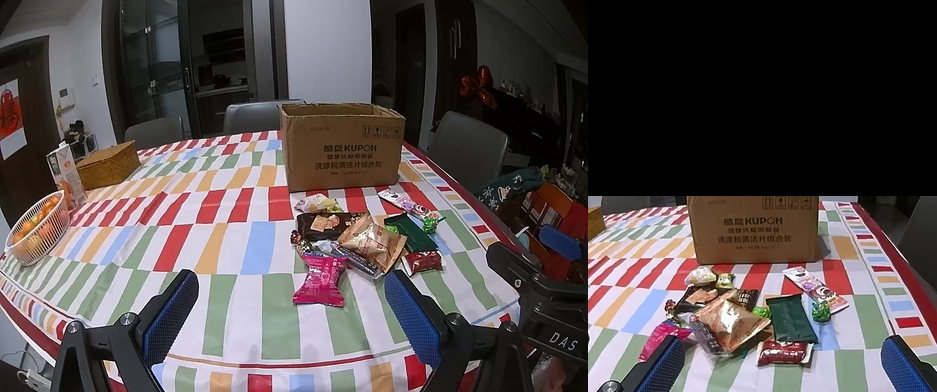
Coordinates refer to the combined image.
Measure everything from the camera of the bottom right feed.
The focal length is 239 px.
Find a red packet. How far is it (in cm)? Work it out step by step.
Location: (785, 351)
Edges: (758, 353), (812, 353)
Size in the image = 812 − 758 = 54 px
Physical size ≈ 6.0 cm
Distance = focal length × physical size / size in the image = 239 × 6.0 / 54 = 26.6 cm
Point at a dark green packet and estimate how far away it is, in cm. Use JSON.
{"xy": [791, 319], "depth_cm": 31.1}
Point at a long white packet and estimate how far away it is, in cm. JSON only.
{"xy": [814, 289], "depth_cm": 36.1}
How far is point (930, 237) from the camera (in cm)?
75.3
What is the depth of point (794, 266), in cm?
44.6
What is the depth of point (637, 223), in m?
0.726
